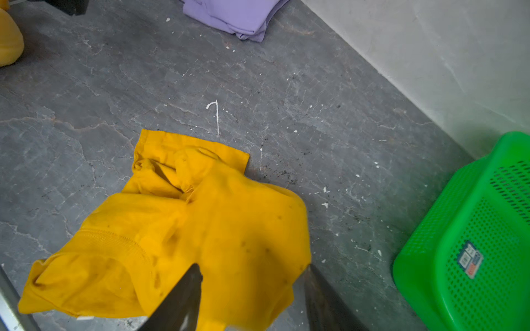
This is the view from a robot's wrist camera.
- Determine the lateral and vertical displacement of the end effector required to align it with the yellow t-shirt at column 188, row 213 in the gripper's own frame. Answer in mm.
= left 83 / down 58
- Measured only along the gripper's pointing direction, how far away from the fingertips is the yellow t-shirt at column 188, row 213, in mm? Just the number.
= 111
